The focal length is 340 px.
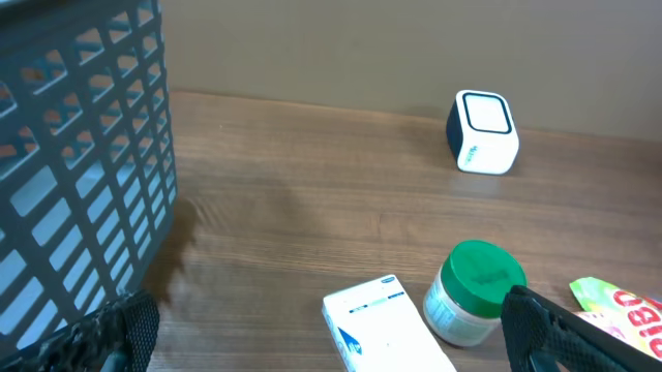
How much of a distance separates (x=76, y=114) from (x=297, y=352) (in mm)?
251

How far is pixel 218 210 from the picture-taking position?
42.4 centimetres

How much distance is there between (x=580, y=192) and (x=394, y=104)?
1.136ft

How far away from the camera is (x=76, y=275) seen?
0.209m

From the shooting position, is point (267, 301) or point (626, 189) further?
point (626, 189)

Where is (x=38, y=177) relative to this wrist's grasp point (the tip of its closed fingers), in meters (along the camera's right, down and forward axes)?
(-0.149, -0.039, 0.075)

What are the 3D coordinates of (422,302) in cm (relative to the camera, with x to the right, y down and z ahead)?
(9.6, 12.3, 35.5)

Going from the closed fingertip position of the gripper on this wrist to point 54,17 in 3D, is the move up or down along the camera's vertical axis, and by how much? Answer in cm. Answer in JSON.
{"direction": "up", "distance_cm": 11.2}

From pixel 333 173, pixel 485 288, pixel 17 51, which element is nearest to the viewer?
pixel 17 51

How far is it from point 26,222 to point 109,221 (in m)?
0.094

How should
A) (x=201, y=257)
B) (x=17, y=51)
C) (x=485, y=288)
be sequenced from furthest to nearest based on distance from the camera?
1. (x=201, y=257)
2. (x=485, y=288)
3. (x=17, y=51)

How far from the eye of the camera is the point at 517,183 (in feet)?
1.739

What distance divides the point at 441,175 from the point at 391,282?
24.6 centimetres

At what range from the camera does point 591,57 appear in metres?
0.579

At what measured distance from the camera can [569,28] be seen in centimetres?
55.0

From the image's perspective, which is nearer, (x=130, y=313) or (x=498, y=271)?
(x=130, y=313)

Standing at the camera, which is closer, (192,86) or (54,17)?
(54,17)

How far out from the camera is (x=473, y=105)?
54.0 centimetres

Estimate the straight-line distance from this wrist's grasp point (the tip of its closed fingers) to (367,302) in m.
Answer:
0.241

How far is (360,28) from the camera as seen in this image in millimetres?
565

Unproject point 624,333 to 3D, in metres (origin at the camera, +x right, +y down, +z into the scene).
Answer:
(0.279, 0.140, 0.318)

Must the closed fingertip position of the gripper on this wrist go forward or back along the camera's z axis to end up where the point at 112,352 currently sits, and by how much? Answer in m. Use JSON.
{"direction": "back", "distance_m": 0.019}

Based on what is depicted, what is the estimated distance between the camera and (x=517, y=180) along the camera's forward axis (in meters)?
0.537

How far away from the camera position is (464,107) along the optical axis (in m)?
0.538

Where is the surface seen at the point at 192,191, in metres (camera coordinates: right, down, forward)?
(-0.184, 0.007, 0.443)

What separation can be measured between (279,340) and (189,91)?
52.3 centimetres
